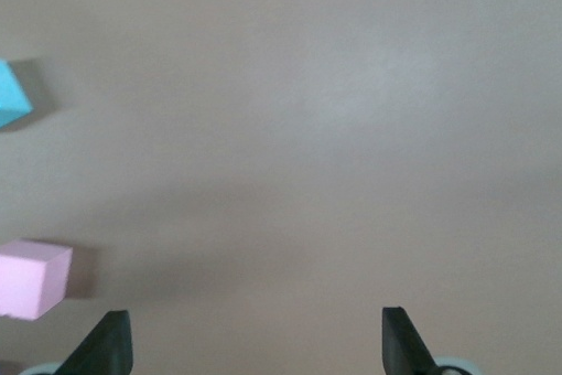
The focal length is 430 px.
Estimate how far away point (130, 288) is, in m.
0.487
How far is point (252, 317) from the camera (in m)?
0.494
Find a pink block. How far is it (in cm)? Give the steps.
Position in the image: (23, 275)
Endpoints: (16, 317), (28, 241)
Size in the image = √((28 - 16)² + (317 - 241)²) = 77 px
Real size ≈ 8.1 cm
Distance = focal length × real size / size in the image = 430 × 8.1 / 77 = 45.2 cm
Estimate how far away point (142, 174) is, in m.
0.481
